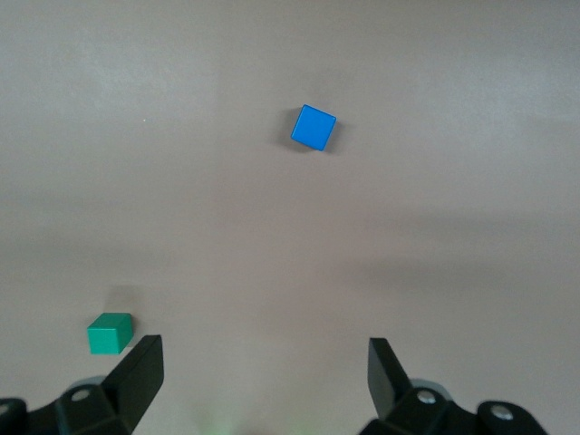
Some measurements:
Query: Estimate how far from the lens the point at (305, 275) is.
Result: Around 0.592 m
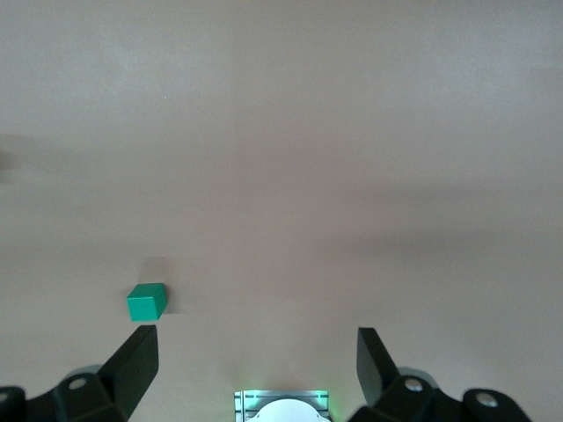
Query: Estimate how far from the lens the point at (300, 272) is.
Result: Around 0.632 m
